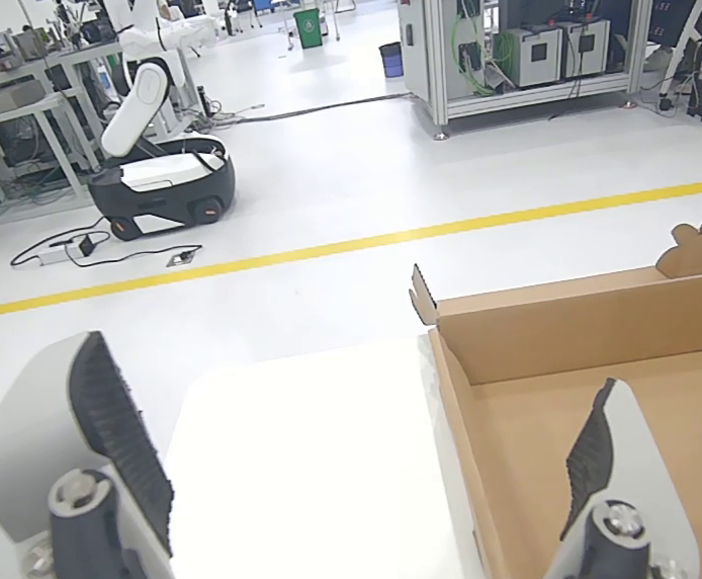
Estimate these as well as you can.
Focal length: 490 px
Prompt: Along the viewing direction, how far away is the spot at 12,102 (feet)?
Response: 10.0

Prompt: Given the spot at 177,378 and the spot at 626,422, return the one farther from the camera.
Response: spot at 177,378

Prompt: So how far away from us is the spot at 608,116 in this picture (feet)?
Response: 9.3

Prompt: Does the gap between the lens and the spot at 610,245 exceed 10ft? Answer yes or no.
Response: no

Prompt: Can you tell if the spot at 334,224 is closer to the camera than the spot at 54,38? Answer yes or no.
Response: yes

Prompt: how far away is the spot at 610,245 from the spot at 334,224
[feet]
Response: 3.8

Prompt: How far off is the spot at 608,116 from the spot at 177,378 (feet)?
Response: 8.9

